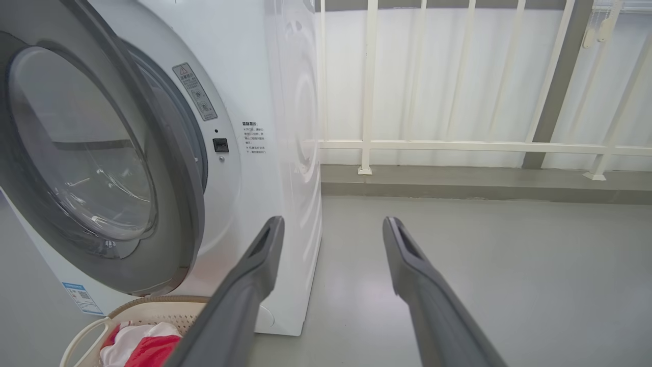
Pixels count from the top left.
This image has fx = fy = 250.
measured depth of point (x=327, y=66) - 121 centimeters
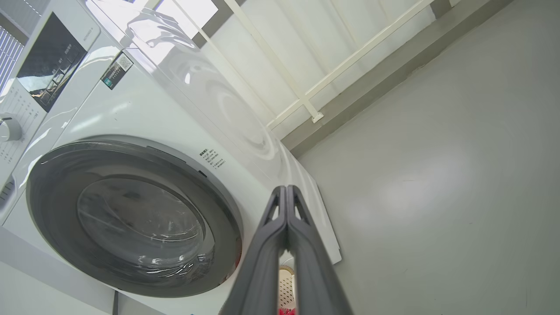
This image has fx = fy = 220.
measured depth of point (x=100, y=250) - 55 centimeters
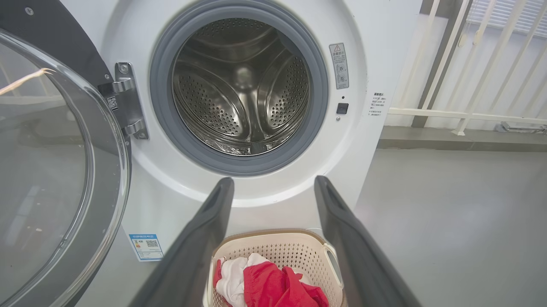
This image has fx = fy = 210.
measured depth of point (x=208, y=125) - 76 centimeters
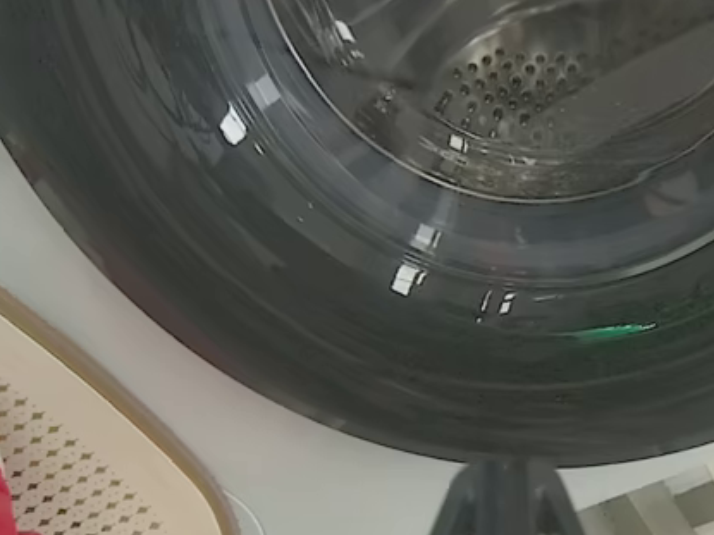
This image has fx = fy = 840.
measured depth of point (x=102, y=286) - 50 centimeters
